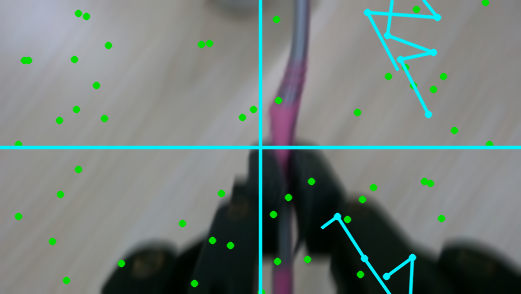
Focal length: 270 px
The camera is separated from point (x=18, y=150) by 20 cm.
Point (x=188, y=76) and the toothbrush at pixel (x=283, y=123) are 12 cm apart.
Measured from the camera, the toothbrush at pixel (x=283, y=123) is 10 cm away.
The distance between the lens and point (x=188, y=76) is 20 cm.
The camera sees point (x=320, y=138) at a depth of 18 cm.
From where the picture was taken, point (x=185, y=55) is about 20 cm away.
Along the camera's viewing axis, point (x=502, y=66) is 17 cm out.
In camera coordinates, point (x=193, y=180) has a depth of 18 cm.
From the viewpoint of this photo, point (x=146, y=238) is 18 cm away.
